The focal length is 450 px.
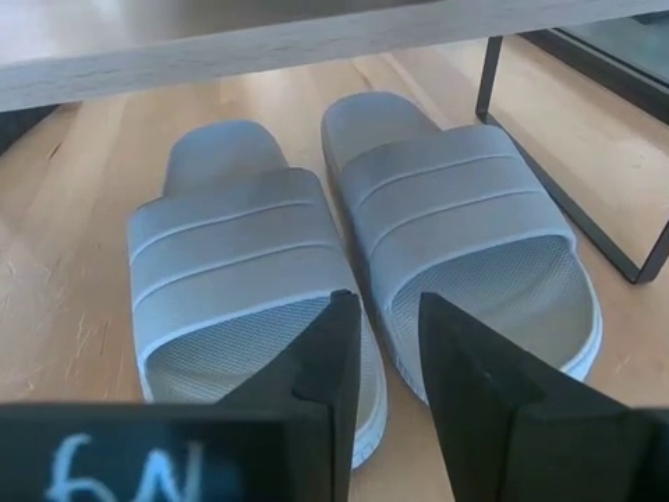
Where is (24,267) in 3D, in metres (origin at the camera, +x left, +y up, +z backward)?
(0.191, -0.010, -0.282)

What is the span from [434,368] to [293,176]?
0.468 ft

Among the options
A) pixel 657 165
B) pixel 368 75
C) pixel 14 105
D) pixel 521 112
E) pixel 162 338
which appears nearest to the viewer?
pixel 14 105

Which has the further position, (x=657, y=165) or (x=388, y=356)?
(x=657, y=165)

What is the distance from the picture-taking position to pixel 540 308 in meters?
0.20

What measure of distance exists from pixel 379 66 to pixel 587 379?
38.2cm

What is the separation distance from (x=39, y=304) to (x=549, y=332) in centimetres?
26.4

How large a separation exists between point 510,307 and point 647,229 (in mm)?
116

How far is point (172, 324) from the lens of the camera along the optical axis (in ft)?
0.58

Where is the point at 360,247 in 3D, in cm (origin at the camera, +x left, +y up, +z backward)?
(-1.2, 0.2, -21.2)

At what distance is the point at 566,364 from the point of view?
17.3 centimetres

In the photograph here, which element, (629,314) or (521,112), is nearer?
(629,314)

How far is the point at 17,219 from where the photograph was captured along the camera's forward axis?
0.32m

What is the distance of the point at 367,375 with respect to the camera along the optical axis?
176 mm

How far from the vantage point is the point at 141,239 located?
0.659ft

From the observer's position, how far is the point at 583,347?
6.98 inches

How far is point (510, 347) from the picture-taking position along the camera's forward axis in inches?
2.98
